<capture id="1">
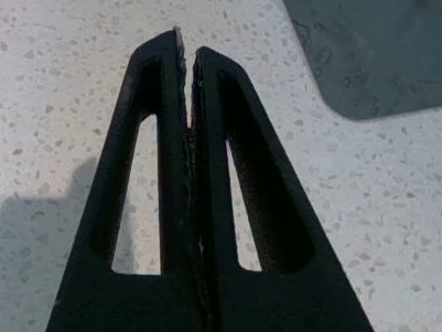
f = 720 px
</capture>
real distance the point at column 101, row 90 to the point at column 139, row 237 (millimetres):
65
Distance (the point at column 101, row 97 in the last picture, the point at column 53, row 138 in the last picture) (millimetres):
27
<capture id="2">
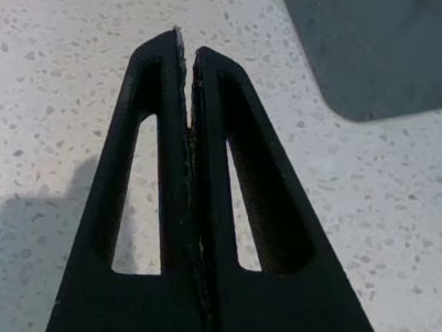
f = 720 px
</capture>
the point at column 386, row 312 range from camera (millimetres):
282
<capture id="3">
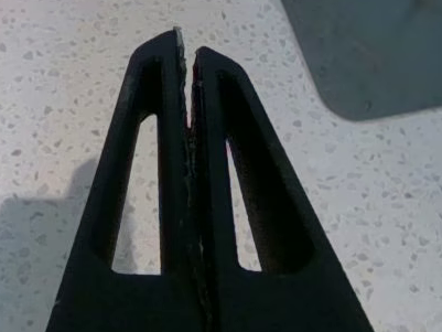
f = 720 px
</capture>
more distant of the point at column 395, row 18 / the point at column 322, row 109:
point at column 395, row 18
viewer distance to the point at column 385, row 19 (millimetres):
616
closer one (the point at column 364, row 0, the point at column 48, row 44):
point at column 48, row 44
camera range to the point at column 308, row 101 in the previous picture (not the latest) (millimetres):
311
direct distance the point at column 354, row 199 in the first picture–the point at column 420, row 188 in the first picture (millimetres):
29
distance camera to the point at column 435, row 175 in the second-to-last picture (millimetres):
309
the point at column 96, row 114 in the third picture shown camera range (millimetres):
290
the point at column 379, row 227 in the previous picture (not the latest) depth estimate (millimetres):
295
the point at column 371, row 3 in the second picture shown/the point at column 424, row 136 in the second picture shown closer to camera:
point at column 424, row 136 in the second picture shown
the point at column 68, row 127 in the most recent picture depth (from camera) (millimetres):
285
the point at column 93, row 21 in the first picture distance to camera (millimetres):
306
